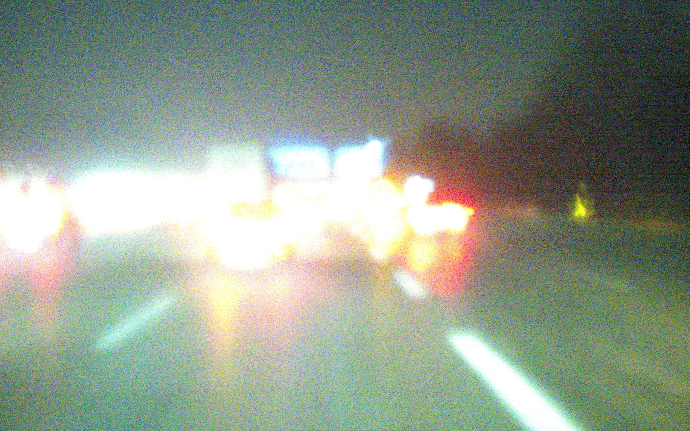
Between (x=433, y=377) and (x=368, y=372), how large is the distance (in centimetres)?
56

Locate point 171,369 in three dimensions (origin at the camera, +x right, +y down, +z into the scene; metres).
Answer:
(-1.53, 1.41, 11.02)

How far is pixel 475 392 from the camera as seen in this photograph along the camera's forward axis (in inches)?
379

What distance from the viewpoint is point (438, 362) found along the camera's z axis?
11.4m

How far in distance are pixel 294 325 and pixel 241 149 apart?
140 ft

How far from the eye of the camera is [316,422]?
8.33 m

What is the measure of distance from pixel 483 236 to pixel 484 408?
110 ft

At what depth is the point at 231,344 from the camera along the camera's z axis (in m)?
12.6

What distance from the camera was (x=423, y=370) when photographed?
10.7 m

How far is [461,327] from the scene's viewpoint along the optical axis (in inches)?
577

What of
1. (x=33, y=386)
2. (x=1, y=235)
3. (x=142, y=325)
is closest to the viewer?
(x=33, y=386)

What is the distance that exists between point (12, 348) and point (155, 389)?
125 inches

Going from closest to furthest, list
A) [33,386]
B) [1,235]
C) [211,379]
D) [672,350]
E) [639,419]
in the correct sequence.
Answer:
[639,419] < [33,386] < [211,379] < [672,350] < [1,235]

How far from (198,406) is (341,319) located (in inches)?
258

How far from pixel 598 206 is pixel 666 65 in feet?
25.9

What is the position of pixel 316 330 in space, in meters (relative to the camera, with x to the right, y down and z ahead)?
(-0.30, 1.37, 14.17)

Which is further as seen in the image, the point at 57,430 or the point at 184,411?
the point at 184,411

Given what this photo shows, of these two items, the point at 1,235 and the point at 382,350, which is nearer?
the point at 382,350

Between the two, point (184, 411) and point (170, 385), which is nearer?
point (184, 411)

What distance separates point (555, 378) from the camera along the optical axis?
1036 centimetres

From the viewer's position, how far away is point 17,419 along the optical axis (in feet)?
27.6

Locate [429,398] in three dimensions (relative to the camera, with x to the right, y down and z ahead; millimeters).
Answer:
(655, 1405, 9296)

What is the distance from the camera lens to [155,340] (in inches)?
517
